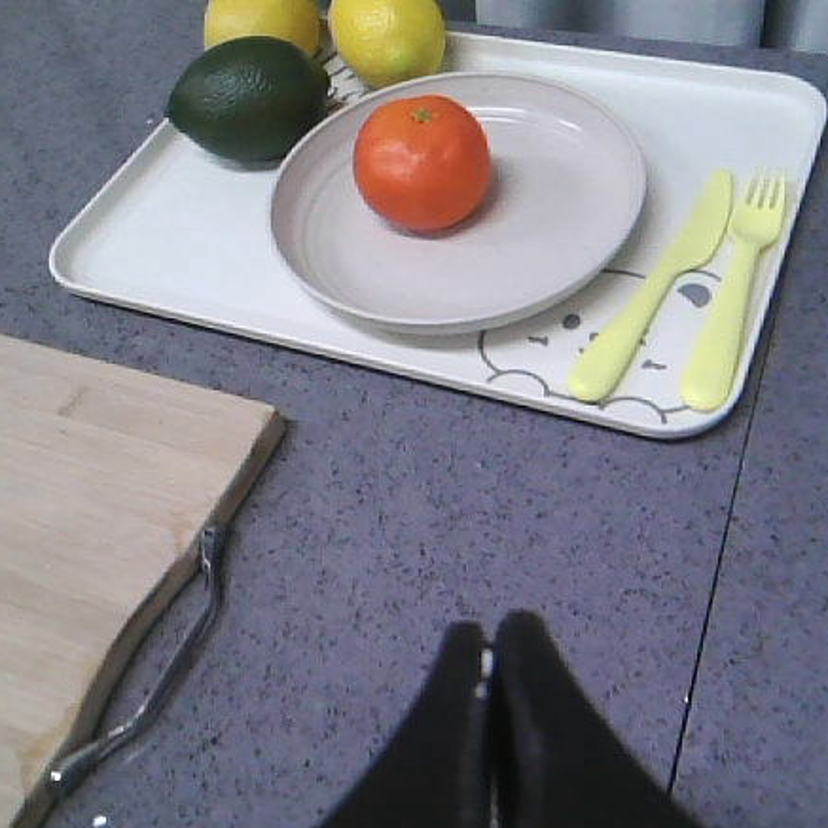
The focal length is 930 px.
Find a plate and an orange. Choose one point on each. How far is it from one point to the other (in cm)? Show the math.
Plate: pixel (558, 213), depth ≈ 50.6 cm
Orange: pixel (423, 162), depth ≈ 46.2 cm
Difference across the image ≈ 7.1 cm
Depth difference = 50.6 - 46.2 = 4.4 cm
Straight-line distance = √(difference across the image² + depth difference²) = √(7.1² + 4.4²) = 8.4 cm
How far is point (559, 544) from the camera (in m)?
0.389
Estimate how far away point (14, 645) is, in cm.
36.9
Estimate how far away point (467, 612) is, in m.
0.375
